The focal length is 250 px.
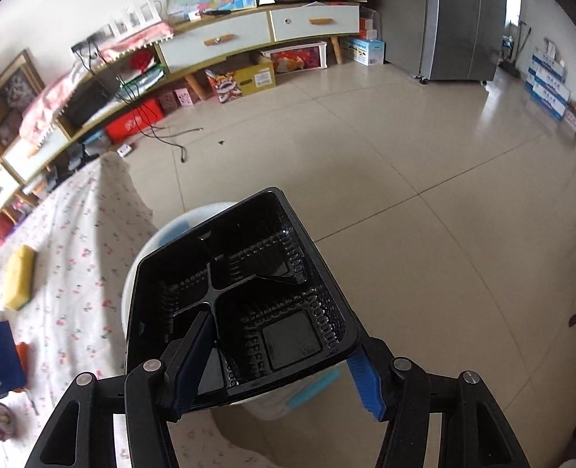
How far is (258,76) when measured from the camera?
0.93 m

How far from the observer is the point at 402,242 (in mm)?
538

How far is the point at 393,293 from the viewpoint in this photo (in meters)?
0.48

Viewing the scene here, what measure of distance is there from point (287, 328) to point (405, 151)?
765 millimetres

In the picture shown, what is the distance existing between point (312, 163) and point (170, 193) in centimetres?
43.3

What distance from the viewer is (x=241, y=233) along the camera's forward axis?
0.528ft

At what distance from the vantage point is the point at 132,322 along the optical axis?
0.381 feet

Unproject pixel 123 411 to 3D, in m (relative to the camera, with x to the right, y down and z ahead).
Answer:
(-0.056, 0.059, 0.055)

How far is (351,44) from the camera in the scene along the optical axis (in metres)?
1.09

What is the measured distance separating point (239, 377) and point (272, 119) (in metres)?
0.90

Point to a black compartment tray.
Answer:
(243, 275)

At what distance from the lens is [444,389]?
0.196 feet

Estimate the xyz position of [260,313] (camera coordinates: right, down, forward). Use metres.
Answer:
(-0.014, 0.040, 0.121)

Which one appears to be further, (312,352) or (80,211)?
(80,211)

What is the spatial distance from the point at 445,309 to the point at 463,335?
0.08m

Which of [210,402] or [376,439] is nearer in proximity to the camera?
[210,402]

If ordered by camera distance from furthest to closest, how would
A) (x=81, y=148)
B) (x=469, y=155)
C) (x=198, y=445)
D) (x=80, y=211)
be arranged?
(x=81, y=148)
(x=469, y=155)
(x=80, y=211)
(x=198, y=445)

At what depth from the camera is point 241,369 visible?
0.330 ft
